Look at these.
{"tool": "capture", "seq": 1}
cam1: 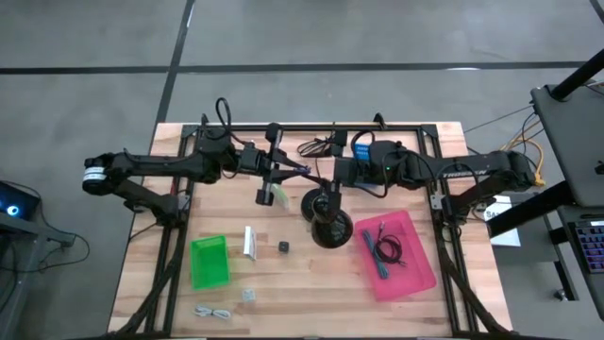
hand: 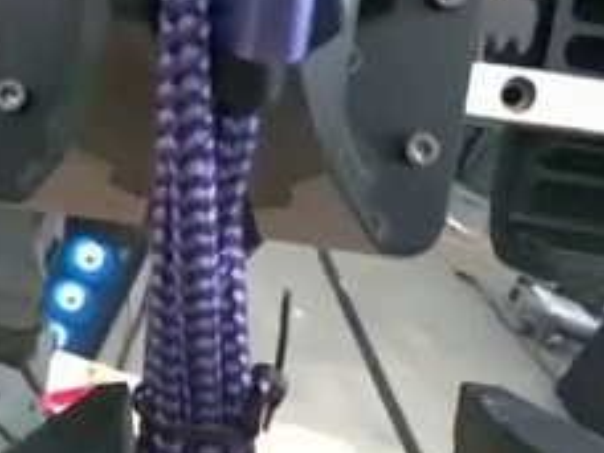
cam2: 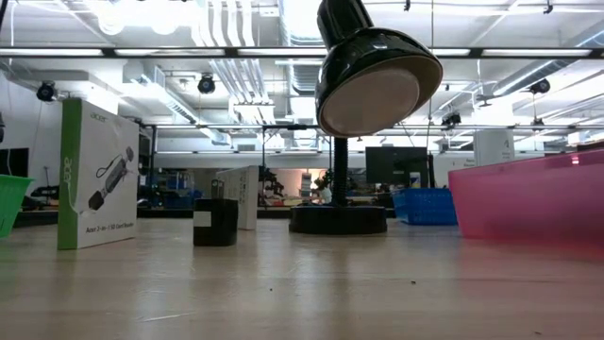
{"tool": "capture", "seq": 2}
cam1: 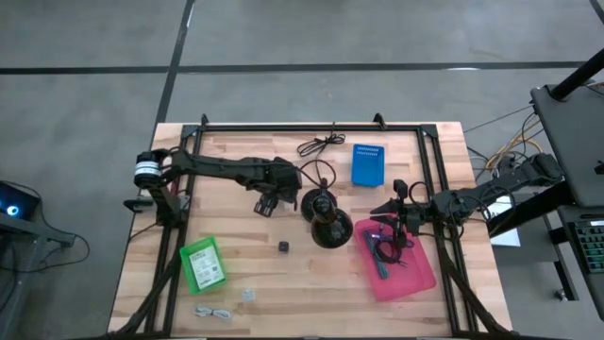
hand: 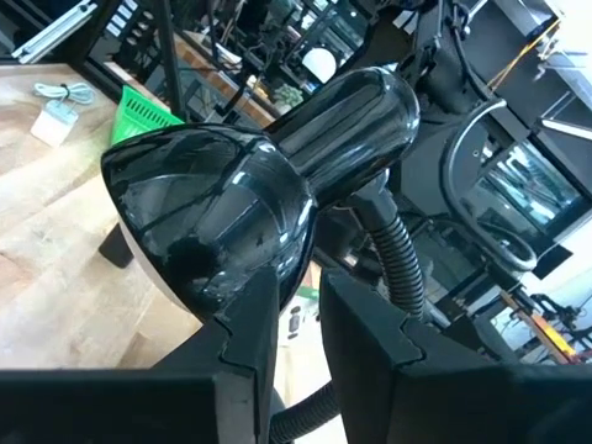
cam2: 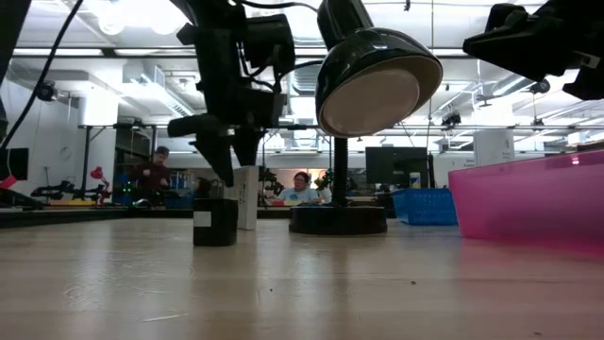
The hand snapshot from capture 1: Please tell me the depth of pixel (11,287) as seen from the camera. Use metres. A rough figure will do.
Close to 0.5 m.
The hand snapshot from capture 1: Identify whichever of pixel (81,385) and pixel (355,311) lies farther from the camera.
Pixel (355,311) is farther.
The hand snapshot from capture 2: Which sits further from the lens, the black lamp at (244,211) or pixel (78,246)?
The more distant is pixel (78,246).
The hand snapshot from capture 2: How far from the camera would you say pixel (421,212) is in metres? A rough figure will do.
0.3 m, roughly.
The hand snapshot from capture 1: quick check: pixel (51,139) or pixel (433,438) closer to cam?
Pixel (51,139) is nearer.
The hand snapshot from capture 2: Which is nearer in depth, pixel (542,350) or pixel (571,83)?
That's pixel (542,350).
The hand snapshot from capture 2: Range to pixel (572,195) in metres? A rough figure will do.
The camera is 4.3 m from pixel (572,195).
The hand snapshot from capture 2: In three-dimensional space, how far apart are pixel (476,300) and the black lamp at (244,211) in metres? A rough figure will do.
Looks like 4.2 m.
